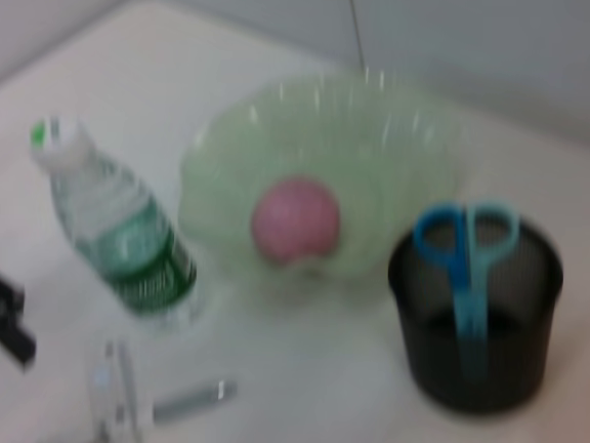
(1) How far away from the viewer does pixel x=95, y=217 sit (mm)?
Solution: 370
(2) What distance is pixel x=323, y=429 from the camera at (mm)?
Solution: 377
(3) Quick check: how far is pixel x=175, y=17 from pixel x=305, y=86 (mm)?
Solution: 311
